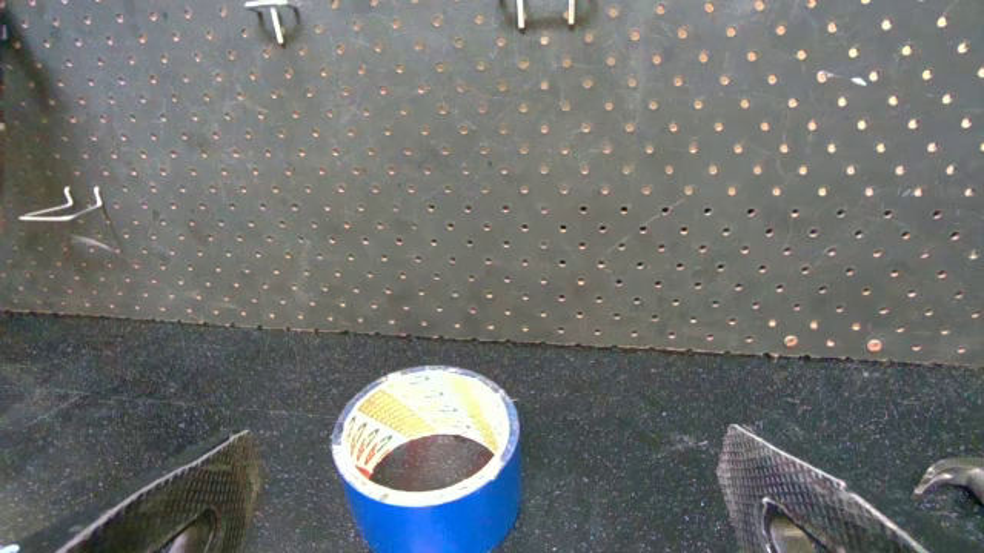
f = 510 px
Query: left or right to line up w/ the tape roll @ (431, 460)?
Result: left
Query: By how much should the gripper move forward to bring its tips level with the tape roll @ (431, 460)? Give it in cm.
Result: 13.3
